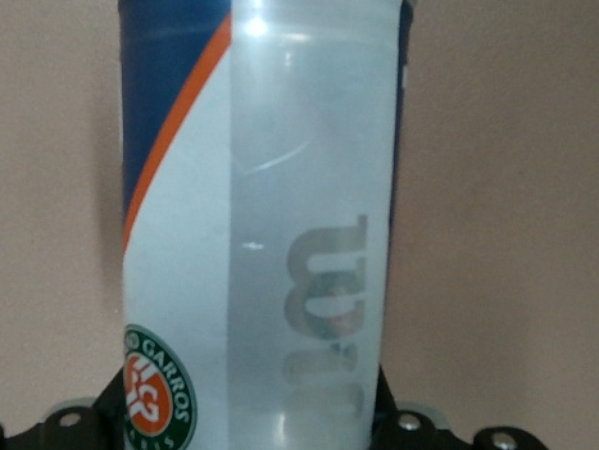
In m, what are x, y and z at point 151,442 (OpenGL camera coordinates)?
(-0.032, -0.047, -0.108)

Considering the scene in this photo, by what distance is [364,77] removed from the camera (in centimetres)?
9.5

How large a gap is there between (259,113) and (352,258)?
3.4 cm

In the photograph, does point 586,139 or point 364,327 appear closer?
point 364,327

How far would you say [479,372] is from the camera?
0.182 meters

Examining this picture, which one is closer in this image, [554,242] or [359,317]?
[359,317]

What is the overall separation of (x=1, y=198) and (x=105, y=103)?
4.9 cm

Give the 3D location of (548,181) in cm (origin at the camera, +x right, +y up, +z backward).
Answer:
(8.5, 1.5, -17.2)

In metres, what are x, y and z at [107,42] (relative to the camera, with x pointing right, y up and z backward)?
(-0.064, 0.060, -0.160)

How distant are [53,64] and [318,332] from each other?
0.129 metres

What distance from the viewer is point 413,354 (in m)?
0.180

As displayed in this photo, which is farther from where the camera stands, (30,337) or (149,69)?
(30,337)

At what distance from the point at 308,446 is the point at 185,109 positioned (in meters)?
0.073

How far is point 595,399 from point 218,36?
0.184 m

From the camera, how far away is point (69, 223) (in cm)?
16.9

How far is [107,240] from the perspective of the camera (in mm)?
171

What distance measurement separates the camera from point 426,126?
16.7 cm

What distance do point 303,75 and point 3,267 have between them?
0.454ft

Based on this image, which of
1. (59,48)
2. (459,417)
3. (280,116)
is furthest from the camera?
(459,417)

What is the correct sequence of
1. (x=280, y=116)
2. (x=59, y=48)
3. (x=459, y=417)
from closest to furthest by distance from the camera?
(x=280, y=116), (x=59, y=48), (x=459, y=417)

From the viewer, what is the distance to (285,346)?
100mm

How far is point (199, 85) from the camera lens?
0.091 m

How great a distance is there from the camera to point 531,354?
0.596ft
